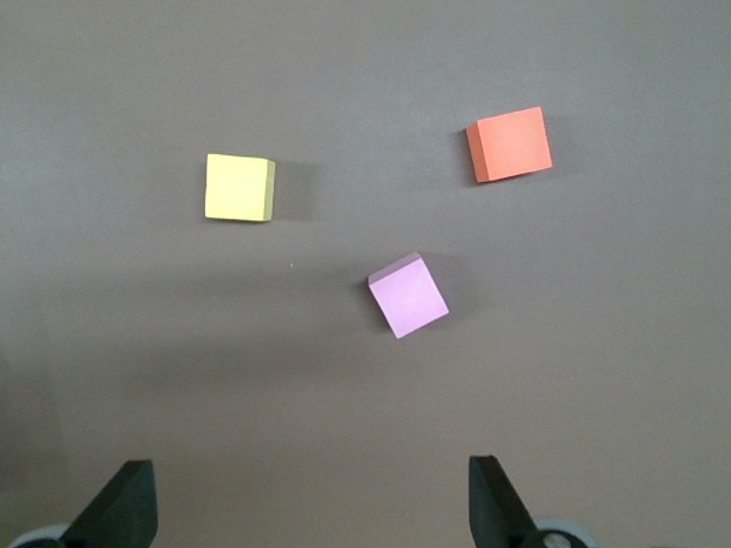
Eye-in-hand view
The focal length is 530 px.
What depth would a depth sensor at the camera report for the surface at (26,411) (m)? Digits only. 0.617
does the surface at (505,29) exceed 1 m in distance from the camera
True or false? false
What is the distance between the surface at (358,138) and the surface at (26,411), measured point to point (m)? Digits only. 0.503
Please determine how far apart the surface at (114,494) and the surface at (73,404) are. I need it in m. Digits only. 0.576
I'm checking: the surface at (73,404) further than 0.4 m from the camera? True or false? true
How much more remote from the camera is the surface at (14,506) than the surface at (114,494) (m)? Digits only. 0.510
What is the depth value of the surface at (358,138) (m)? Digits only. 0.568
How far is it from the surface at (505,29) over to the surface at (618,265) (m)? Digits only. 0.278
